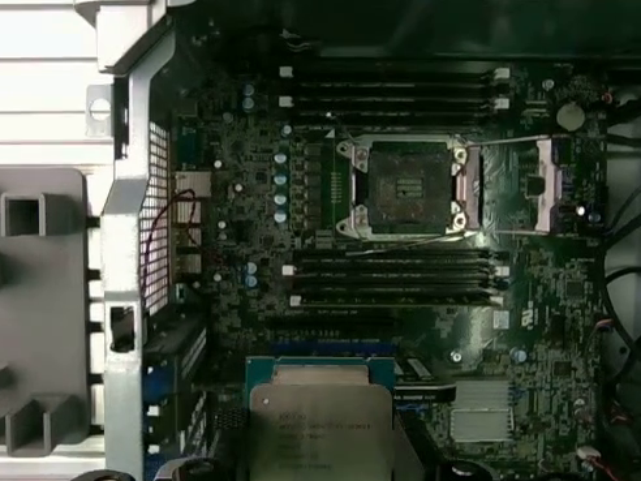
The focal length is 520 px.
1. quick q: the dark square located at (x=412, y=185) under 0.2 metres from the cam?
No
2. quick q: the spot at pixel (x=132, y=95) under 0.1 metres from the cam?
No
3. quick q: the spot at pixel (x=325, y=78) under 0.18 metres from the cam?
No
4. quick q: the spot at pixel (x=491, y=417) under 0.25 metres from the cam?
No
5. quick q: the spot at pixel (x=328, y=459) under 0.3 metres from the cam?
Yes
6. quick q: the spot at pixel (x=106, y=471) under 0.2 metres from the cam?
Yes
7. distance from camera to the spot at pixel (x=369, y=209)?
0.368 metres
